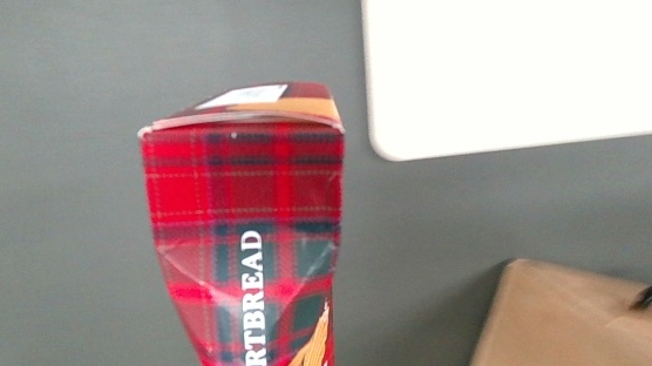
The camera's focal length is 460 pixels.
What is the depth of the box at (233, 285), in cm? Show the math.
True size ≈ 3.3 cm
Opposite edges: (170, 295), (334, 271)
Apparent size = √((334 − 170)² + (295 − 271)²) = 166 px
Distance from the camera = focal length × true size / apparent size = 460 × 3.3 / 166 = 9.1 cm
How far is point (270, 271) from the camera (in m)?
0.09
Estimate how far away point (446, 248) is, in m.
0.57
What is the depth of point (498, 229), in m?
0.57
